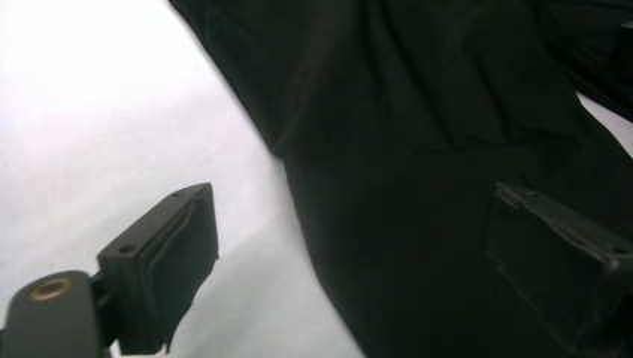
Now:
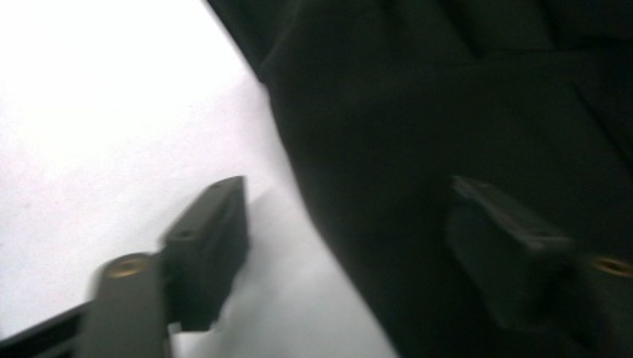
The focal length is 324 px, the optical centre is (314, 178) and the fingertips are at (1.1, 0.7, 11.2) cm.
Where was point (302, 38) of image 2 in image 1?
[310, 119]
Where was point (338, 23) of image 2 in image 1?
[338, 107]
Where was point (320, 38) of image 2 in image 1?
[324, 120]
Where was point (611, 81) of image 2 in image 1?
[542, 168]
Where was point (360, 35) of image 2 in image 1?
[356, 118]
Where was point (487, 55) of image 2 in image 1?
[457, 141]
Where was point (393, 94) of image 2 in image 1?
[383, 173]
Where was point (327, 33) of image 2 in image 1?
[330, 116]
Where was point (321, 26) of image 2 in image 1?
[325, 109]
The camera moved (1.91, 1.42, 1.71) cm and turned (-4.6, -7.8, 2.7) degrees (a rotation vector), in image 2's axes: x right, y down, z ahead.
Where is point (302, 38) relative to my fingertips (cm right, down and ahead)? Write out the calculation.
Same point in image 1: (310, 119)
Lens distortion: small
Corrected for the turn = (310, 119) rotated by (4.6, 7.8, -2.7) degrees = (351, 90)
Shift in y = 90 - 38 = 52 px
Pixels from centre = 90 - 178 = -88 px
Depth = (focal length × move down - pixels from centre × move ahead) / shift = (324 × 1.42 - (-88) × 1.71) / 52 = (460.08 - (-150.48)) / 52 = 610.56 / 52 = 11.7 cm
Right of the camera = (x - centre x) × depth / focal length = (302 - 314) × 11.7 / 324 = -0.4 cm
Down from the camera = (y - centre y) × depth / focal length = (38 - 178) × 11.7 / 324 = -5.1 cm
Offset = (right, down, depth) - fingertips = (-0.4, -5.1, 11.7) - (1.1, 0.7, 11.2) = (-1.5, -5.8, 0.5) cm
Between the fingers? no
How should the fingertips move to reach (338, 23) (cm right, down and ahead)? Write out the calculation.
Same point in image 1: (338, 107)
Lens distortion: small
Corrected for the turn = (338, 107) rotated by (4.6, 7.8, -2.7) degrees = (380, 75)
Shift in y = 75 - 23 = 52 px
Pixels from centre = 75 - 178 = -103 px
Depth = (focal length × move down - pixels from centre × move ahead) / shift = (324 × 1.42 - (-103) × 1.71) / 52 = (460.08 - (-176.13)) / 52 = 636.21 / 52 = 12.2 cm
Right of the camera = (x - centre x) × depth / focal length = (338 - 314) × 12.2 / 324 = 0.9 cm
Down from the camera = (y - centre y) × depth / focal length = (23 - 178) × 12.2 / 324 = -5.8 cm
Offset = (right, down, depth) - fingertips = (0.9, -5.8, 12.2) - (1.1, 0.7, 11.2) = (-0.2, -6.5, 1.0) cm
Between the fingers? no
